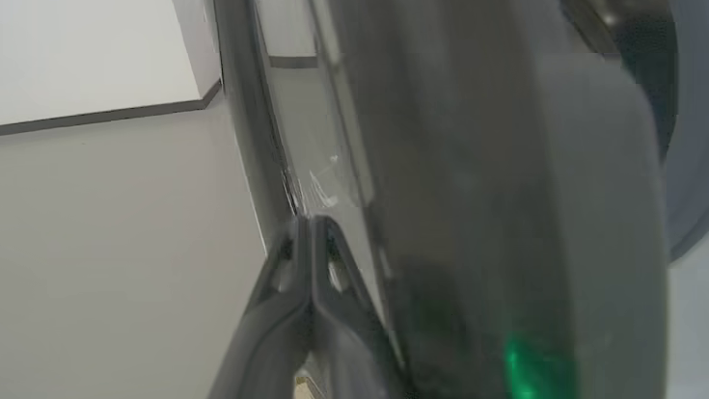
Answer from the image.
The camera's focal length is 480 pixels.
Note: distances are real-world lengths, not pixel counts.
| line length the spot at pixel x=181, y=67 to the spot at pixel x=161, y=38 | 0.12 meters. |
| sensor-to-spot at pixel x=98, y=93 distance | 1.72 meters. |
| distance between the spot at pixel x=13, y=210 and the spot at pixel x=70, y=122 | 0.62 meters. |
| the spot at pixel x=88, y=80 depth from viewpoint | 1.69 meters. |
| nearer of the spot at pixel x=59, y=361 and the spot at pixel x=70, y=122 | The spot at pixel x=59, y=361. |
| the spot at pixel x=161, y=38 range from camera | 1.62 meters. |
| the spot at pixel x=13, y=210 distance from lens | 1.34 meters. |
